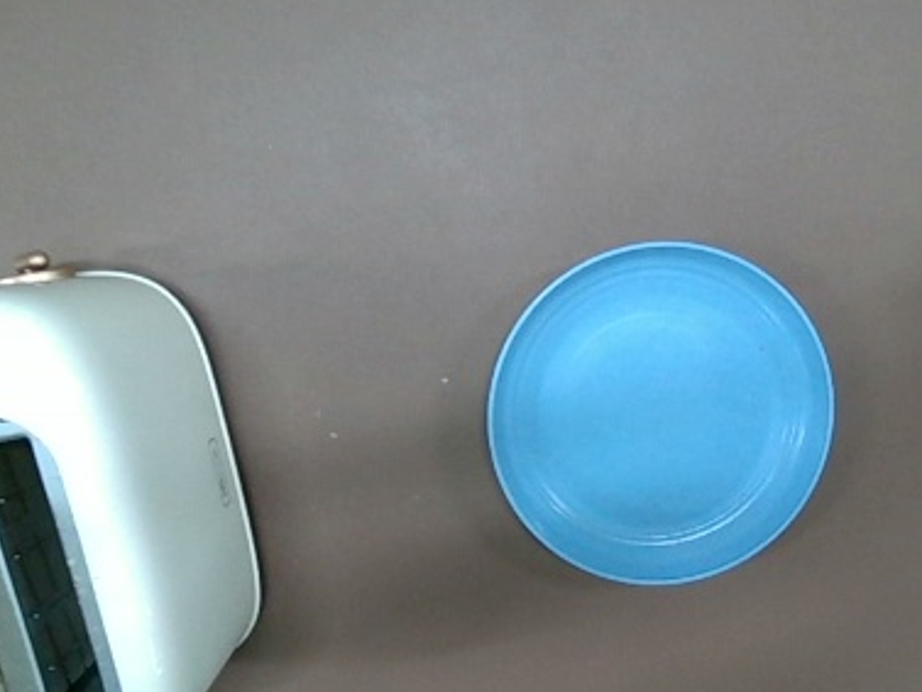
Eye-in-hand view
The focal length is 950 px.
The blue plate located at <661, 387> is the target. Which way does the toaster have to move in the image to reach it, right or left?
Right
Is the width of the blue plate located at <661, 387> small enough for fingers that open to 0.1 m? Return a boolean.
False
